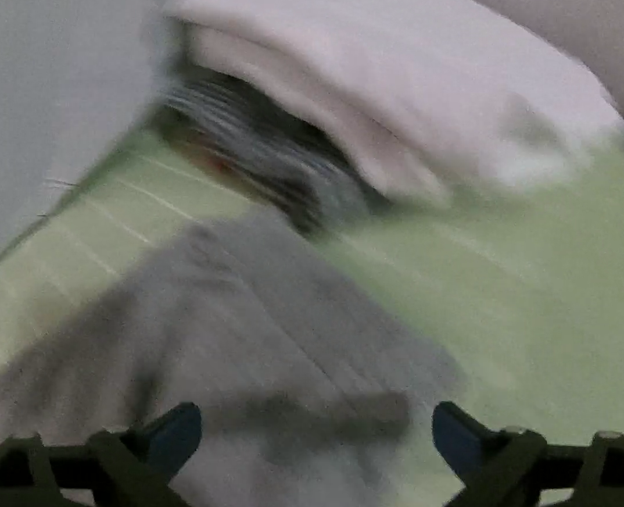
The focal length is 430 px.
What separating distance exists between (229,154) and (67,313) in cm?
17.5

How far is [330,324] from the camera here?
225 mm

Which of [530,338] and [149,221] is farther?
[149,221]

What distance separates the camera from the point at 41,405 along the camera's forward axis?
223mm

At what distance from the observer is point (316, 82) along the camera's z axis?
0.261 m

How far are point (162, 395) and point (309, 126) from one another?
0.202m

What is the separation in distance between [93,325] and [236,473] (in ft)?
0.492

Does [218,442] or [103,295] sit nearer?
[218,442]

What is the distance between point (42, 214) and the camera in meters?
0.374

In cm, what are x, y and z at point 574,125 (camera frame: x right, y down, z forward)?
(17.6, -9.2, 24.7)

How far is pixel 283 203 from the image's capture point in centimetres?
31.4

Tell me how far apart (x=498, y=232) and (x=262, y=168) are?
169mm

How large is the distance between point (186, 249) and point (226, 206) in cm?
5.8

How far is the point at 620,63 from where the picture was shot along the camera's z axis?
33.2 centimetres

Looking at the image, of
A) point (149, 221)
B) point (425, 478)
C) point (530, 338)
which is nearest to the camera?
point (425, 478)

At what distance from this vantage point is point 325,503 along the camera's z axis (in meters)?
0.160

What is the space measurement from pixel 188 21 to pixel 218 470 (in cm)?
38.5

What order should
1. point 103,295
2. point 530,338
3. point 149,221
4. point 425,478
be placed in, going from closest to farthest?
point 425,478, point 530,338, point 103,295, point 149,221

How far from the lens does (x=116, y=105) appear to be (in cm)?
37.8

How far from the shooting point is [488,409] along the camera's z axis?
0.610 feet

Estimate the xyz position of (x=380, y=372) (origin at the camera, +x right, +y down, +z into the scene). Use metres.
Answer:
(0.033, 0.057, 0.202)

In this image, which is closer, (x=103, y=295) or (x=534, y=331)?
(x=534, y=331)

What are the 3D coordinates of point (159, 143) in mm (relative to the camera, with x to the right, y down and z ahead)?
(-163, -121, 438)
